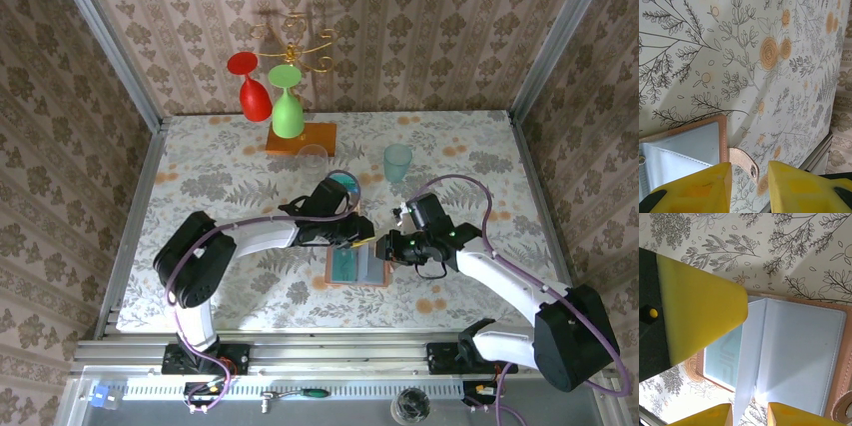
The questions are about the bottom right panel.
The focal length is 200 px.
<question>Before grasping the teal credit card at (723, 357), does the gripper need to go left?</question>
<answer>Yes.</answer>
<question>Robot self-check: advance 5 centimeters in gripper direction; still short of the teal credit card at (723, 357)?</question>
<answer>Yes.</answer>
